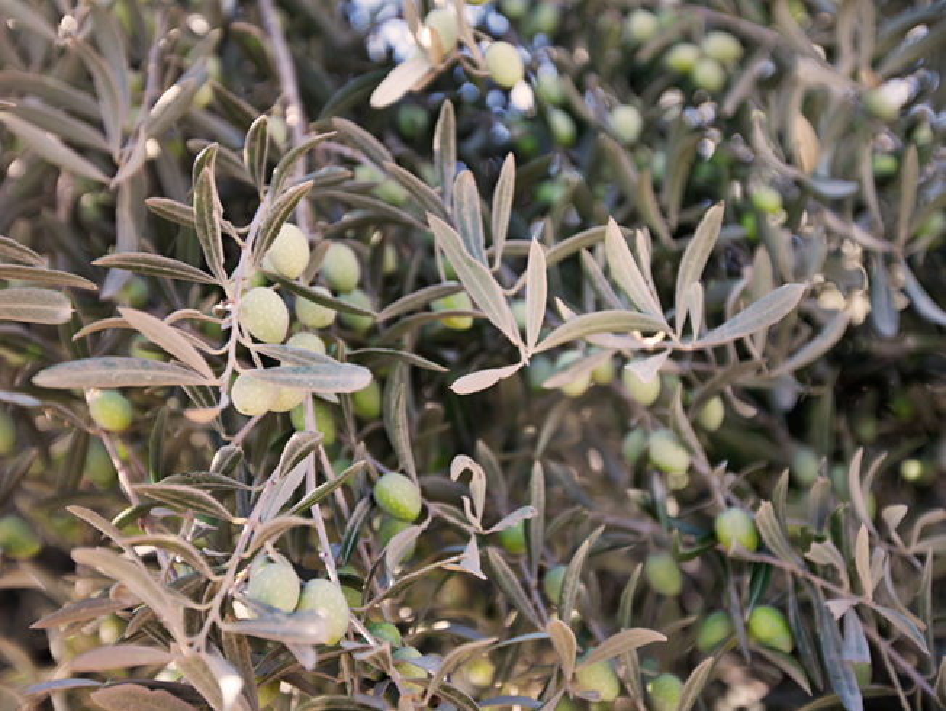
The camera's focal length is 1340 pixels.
1. Calculate the distance from the narrow pointed leaf at x=695, y=261 to the silvery green leaf at x=115, y=373.
Options: 0.295 meters | 0.201 meters
0.201 meters
2. Give the depth of the silvery green leaf at x=115, y=373 relative to the camera.
Options: 0.391 meters | 0.195 meters
0.391 meters
3. Say whether the spot at pixel x=769, y=447 is located less than 1 meter from the camera that shot this.
Options: No | Yes
Yes
